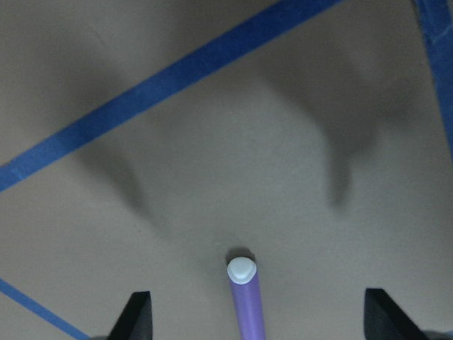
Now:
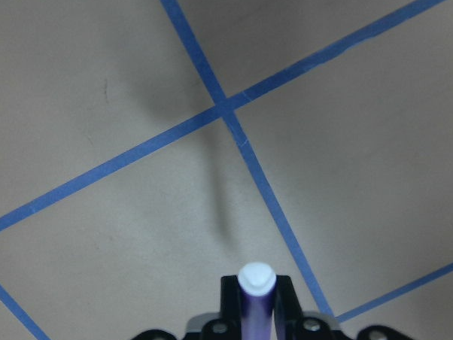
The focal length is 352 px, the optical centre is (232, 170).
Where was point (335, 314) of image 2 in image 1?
out of view
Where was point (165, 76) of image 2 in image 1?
out of view
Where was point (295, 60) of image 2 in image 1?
out of view
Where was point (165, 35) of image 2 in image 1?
out of view
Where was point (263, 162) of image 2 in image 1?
out of view
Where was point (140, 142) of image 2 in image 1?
[212, 40]
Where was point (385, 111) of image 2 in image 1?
out of view
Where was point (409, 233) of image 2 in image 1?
out of view
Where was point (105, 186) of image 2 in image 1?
[145, 135]
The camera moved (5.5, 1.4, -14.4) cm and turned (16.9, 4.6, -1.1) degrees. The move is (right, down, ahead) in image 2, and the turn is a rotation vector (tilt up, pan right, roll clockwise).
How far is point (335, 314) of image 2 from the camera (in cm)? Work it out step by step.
In image 1: out of view, so can't triangulate
Estimated depth ≈ 35.6 cm
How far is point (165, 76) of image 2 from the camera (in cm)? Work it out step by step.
In image 1: out of view, so can't triangulate
Estimated depth ≈ 25.5 cm
